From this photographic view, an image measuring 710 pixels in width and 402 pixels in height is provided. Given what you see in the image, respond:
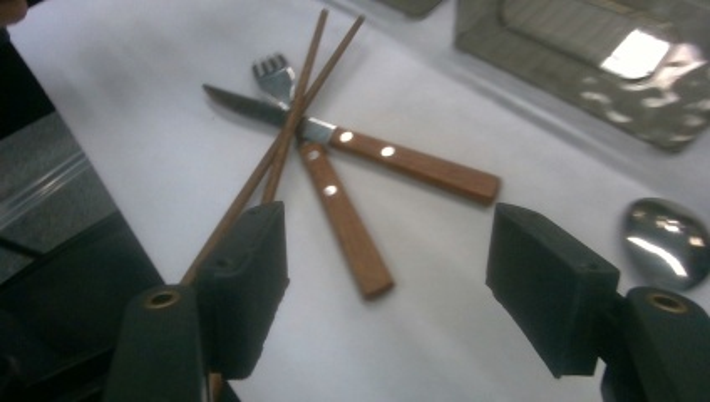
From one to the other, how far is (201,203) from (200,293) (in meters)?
0.165

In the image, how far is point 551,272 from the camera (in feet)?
0.249

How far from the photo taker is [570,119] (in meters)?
0.211

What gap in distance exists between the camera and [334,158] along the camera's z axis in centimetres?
22.1

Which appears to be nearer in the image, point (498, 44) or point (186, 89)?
point (498, 44)

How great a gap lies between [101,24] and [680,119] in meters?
0.434

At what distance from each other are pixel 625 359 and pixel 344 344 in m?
0.125

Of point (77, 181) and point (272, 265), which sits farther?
point (77, 181)

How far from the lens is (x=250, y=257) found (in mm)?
73

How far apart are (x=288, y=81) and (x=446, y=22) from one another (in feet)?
0.412

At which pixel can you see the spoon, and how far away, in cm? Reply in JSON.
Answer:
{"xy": [665, 243], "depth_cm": 17.1}

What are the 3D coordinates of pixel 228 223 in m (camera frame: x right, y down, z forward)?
(-0.071, 0.013, 0.206)

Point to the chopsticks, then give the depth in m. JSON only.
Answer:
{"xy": [285, 133], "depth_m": 0.223}

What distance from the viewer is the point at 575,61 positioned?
19.5 centimetres

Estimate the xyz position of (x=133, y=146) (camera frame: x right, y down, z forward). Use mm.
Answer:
(-153, -38, 251)

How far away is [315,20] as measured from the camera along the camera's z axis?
0.947 feet

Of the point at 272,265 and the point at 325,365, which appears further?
the point at 325,365

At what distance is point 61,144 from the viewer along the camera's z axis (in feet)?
3.882

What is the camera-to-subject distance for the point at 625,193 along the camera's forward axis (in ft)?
0.608

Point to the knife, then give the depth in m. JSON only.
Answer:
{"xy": [402, 158], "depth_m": 0.202}
